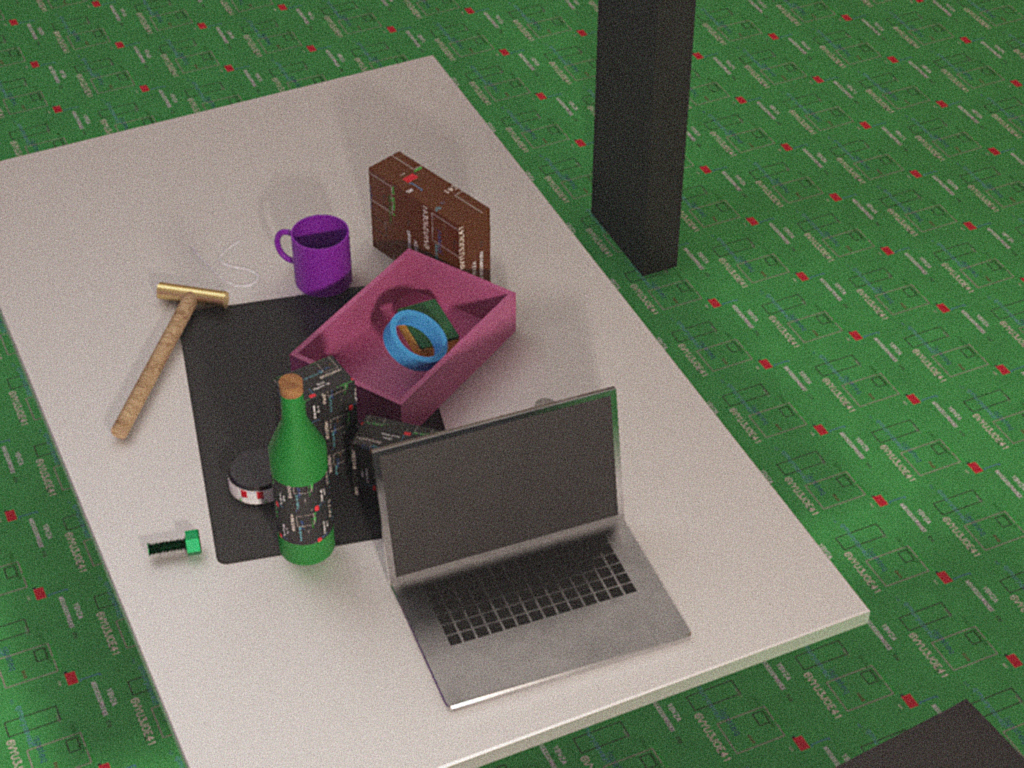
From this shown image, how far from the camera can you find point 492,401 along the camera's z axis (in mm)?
2902

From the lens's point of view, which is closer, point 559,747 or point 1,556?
point 559,747

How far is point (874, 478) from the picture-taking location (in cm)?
365.3

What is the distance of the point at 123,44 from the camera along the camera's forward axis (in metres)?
4.768

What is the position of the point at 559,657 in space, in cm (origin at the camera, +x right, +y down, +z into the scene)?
(6.1, 35.2, 252.1)

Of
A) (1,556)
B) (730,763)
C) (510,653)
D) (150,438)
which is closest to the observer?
(510,653)

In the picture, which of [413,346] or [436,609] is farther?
[413,346]

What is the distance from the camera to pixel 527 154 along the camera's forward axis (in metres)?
4.426

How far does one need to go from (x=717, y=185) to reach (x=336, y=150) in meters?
1.223

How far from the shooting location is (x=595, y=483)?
104.77 inches

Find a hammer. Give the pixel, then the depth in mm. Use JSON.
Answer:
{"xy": [165, 346], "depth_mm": 2954}

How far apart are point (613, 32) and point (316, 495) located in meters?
1.620

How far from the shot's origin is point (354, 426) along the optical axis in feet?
9.007

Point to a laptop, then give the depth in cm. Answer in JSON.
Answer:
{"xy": [519, 551], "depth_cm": 266.0}

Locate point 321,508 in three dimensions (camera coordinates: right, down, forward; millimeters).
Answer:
(-252, 165, 2597)

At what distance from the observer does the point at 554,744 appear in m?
3.195

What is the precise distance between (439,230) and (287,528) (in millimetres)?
613

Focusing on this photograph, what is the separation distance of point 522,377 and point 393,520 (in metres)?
0.451

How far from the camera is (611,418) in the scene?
2.622 m
